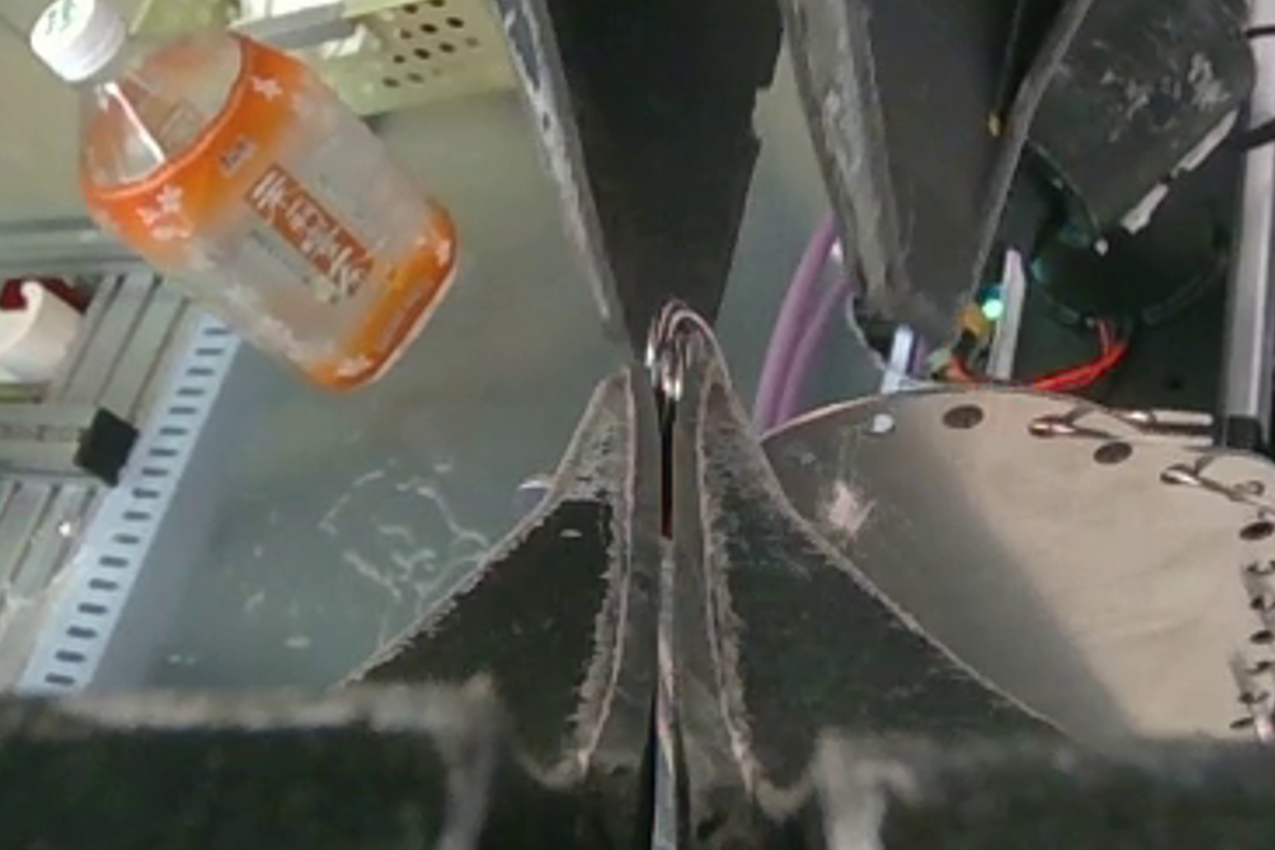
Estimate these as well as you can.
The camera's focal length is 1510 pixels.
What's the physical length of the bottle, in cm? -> close to 19.6cm
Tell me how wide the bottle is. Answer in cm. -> About 9.5cm, judging by the image.
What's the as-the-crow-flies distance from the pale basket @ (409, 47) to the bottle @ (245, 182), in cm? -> Roughly 15.9cm in a straight line.
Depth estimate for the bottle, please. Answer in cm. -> Roughly 57.2cm from the viewpoint.
